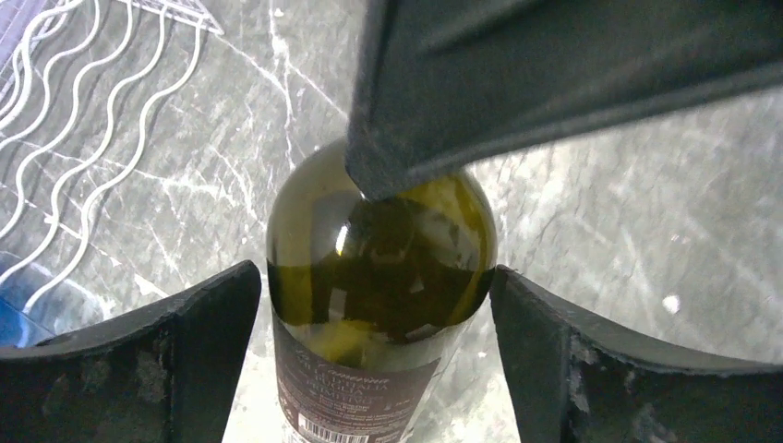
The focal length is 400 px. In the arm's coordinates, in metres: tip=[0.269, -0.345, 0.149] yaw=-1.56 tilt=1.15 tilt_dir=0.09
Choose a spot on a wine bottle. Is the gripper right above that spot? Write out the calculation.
Wine bottle: at (381, 265)
Where the gripper would land: (374, 270)
Offset right in the picture ~ 0.011 m
Offset up in the picture ~ -0.004 m
Picture right, in the arm's axes = (cos(yaw), sin(yaw)) = (cos(-1.56), sin(-1.56)) = (0.011, -1.000)
Picture up, in the arm's axes = (-sin(yaw), cos(yaw)) = (1.000, 0.011)
Move = offset right * picture right + offset up * picture up = 0.011 * (0.011, -1.000) + (-0.004) * (1.000, 0.011) = (-0.004, -0.011) m
Target = tip + move = (0.269, -0.345) + (-0.004, -0.011) = (0.265, -0.356) m
Length of the move = sqrt((-0.004)**2 + (-0.011)**2) = 0.012 m
Lined up (within 0.02 m)? 0.012 < 0.02, so yes
